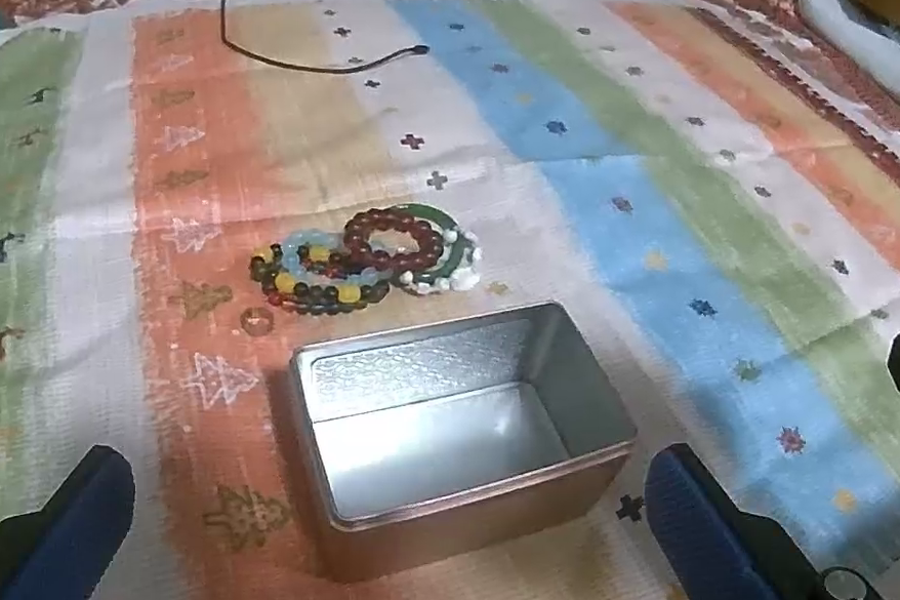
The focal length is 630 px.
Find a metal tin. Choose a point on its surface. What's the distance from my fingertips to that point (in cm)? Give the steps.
Where the fingertips would meet: pixel (389, 442), depth ≈ 13.1 cm
Metal tin: pixel (456, 436), depth ≈ 32.8 cm
Ahead = object depth − fingertip depth = 32.8 − 13.1 = 19.7 cm
Right of the fingertips ≈ 3.6 cm
Down from the fingertips ≈ 5.0 cm
Distance = √(ahead² + right² + down²) = √(19.7² + 3.6² + 5.0²) = 20.6 cm
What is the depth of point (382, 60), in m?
0.63
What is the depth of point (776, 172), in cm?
56.6
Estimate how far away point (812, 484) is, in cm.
30.6
